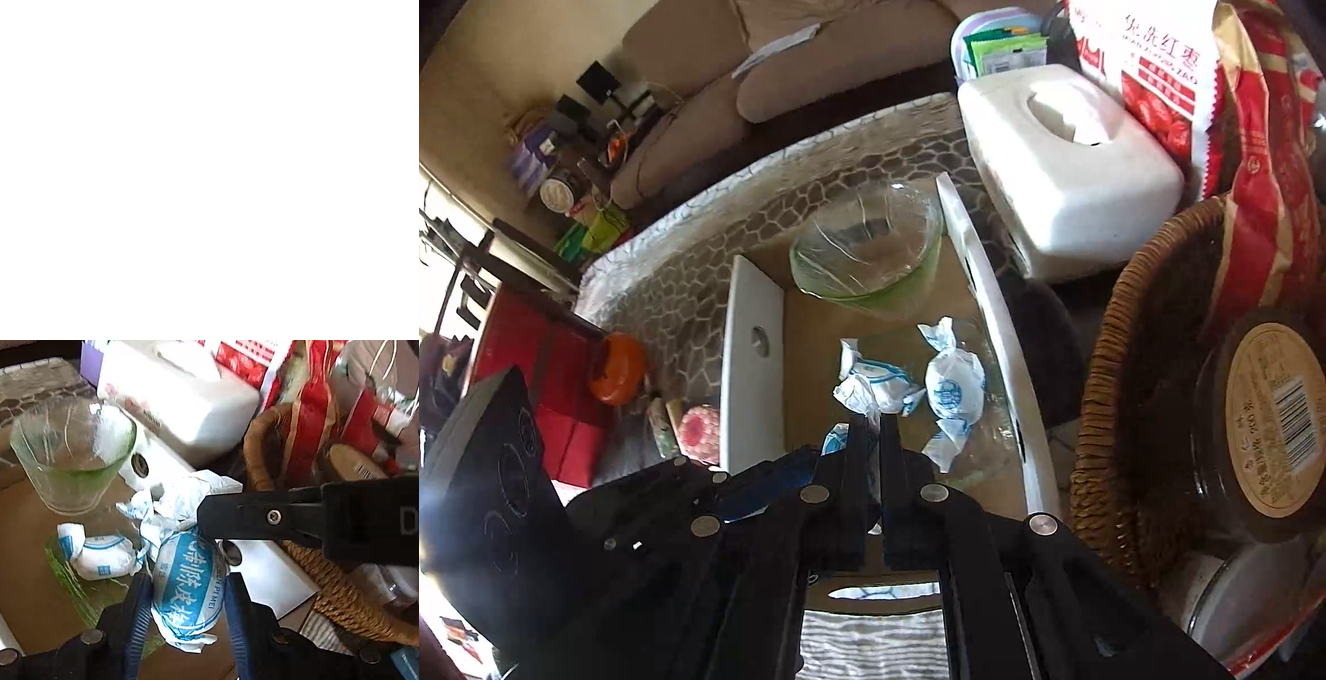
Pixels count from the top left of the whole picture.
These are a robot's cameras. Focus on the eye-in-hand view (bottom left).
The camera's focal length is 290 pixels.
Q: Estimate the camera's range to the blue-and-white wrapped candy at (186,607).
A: approx. 112 millimetres
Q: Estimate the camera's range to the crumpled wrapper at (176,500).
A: approx. 161 millimetres
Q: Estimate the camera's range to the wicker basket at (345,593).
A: approx. 182 millimetres
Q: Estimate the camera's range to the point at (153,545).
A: approx. 204 millimetres
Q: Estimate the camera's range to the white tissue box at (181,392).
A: approx. 251 millimetres
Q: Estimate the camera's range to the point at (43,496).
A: approx. 204 millimetres
